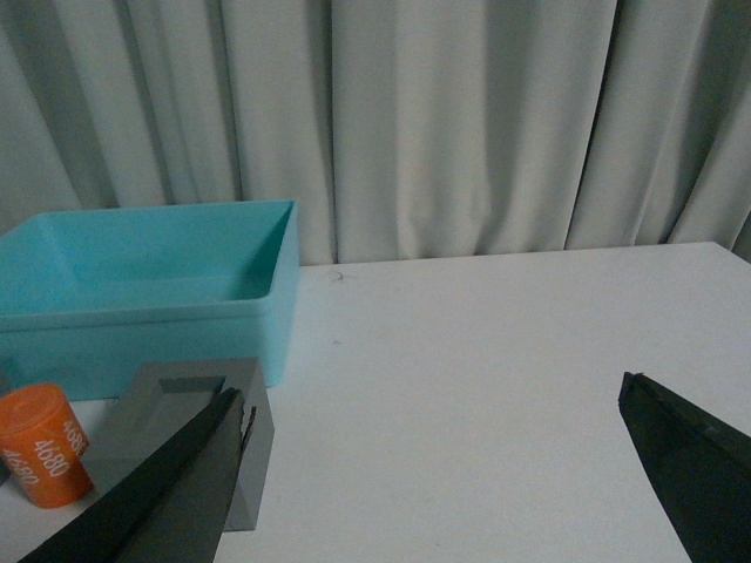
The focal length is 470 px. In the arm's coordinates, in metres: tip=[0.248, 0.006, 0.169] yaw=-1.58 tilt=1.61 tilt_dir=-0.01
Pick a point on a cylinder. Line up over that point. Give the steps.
Cylinder: pixel (46, 443)
Going straight down, the gripper lands: below the picture
Offset right in the picture ≈ -0.233 m
Offset up in the picture ≈ 0.144 m
Picture right, in the arm's axes = (cos(yaw), sin(yaw)) = (cos(-1.58), sin(-1.58)) = (-0.009, -1.000)
Picture up, in the arm's axes = (-sin(yaw), cos(yaw)) = (1.000, -0.009)
Move = offset right * picture right + offset up * picture up = -0.233 * (-0.009, -1.000) + 0.144 * (1.000, -0.009) = (0.146, 0.232) m
New position = tip + move = (0.248, 0.006) + (0.146, 0.232) = (0.394, 0.238) m
Distance to move = sqrt(0.146^2 + 0.232^2) = 0.274 m
Lined up before the move (within 0.02 m)? 0.274 >= 0.02, so no
